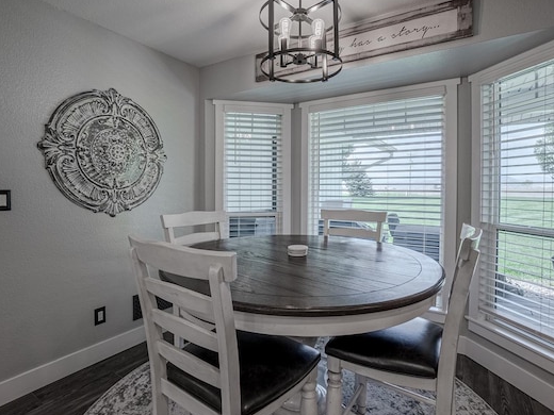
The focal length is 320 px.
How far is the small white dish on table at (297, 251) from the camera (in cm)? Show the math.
Edge pixels: (287, 250), (308, 250)
Actual size ≈ 11.8 cm
Apparent size = 308 − 287 = 21 px
Depth = focal length × actual size ÷ apparent size = 320 × 11.8 ÷ 21 = 179.8 cm
